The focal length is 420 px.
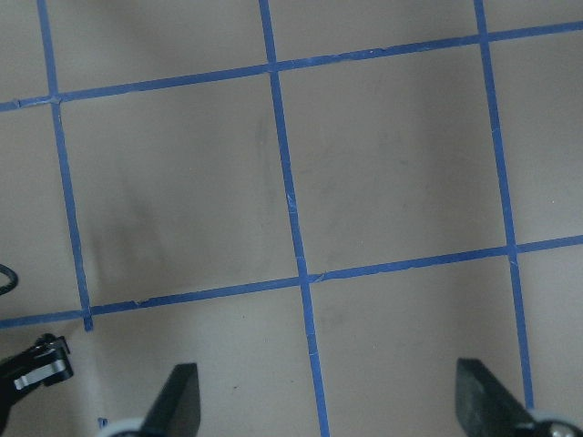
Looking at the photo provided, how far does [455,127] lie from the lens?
1.551 feet

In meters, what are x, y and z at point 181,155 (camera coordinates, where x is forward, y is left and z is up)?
(0.469, 0.124, 0.070)

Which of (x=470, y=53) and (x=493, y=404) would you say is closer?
(x=493, y=404)

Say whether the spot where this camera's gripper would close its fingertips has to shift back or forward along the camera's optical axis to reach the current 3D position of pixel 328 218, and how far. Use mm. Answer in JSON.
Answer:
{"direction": "forward", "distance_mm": 314}

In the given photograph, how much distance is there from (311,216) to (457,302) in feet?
0.629

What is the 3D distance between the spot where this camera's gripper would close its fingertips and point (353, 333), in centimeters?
33.1

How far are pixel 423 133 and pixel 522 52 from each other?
14.4 centimetres

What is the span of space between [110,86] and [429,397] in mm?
499

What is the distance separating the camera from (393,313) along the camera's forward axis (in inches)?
18.82

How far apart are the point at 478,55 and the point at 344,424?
441mm

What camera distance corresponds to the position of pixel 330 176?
472 millimetres

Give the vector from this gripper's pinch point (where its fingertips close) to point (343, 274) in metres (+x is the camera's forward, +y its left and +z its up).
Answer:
(0.316, -0.045, -0.005)

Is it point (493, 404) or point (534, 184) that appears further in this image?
point (534, 184)

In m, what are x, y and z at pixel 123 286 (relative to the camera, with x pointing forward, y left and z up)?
(0.472, 0.189, -0.076)

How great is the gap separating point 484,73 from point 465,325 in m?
0.284

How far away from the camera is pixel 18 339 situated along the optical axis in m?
0.472

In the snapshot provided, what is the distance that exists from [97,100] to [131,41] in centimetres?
7.5

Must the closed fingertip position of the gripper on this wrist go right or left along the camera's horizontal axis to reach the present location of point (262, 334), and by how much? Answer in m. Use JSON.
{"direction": "left", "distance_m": 0.046}

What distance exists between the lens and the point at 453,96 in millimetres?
472

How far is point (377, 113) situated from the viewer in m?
0.471

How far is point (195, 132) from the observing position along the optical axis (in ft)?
1.538

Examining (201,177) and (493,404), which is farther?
(201,177)

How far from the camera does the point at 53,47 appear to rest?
464 mm

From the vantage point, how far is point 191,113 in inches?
18.43

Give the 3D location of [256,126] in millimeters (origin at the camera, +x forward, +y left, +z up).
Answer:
(470, 41, 103)
